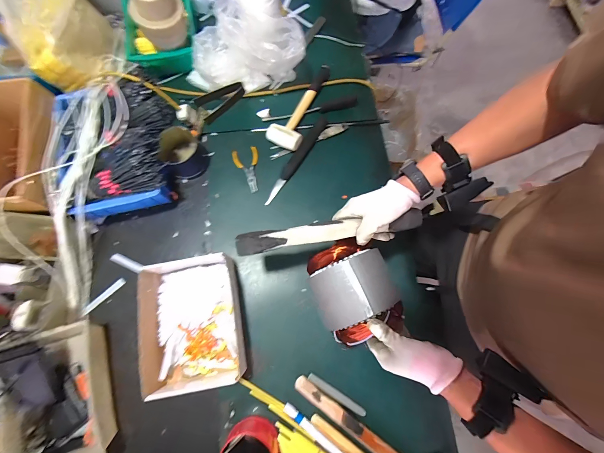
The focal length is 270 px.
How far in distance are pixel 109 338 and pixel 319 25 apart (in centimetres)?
98.2

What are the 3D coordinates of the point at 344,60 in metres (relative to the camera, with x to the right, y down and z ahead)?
(0.125, -0.486, 0.790)

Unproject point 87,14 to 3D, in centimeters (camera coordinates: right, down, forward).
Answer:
(-53.8, -53.2, 67.8)

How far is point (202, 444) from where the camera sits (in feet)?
1.781

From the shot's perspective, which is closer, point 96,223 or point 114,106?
point 114,106

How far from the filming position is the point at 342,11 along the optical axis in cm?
100.9

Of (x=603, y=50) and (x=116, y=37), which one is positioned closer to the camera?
(x=603, y=50)

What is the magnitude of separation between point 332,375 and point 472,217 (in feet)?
1.398

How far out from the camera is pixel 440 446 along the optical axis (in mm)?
534

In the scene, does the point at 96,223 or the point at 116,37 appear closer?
the point at 96,223

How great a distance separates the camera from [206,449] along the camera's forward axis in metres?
0.538

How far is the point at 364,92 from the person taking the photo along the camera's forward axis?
72.7cm

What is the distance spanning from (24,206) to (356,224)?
0.636 meters

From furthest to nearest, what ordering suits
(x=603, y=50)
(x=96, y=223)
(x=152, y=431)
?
(x=96, y=223) → (x=152, y=431) → (x=603, y=50)

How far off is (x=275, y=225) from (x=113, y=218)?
1.269 feet

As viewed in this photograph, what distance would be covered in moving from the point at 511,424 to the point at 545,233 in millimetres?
233

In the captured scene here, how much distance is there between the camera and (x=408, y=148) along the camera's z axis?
104.9cm

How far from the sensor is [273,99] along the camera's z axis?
0.738 metres

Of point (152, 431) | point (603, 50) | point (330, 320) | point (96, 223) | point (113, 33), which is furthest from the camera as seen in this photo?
point (113, 33)

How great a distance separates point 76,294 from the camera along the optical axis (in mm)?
579

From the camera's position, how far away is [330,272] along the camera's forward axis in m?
0.475

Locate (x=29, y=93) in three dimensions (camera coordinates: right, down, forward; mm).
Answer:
(-583, -285, 577)

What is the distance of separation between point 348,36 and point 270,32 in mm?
575
